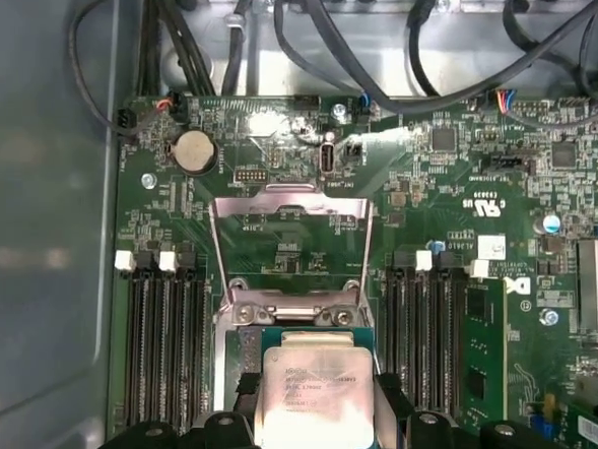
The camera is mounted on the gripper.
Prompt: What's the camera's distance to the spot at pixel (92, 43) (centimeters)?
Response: 18.3

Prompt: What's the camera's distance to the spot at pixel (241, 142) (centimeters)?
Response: 20.2

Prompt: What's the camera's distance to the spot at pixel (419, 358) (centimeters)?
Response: 18.7

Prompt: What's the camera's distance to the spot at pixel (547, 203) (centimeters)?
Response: 19.5

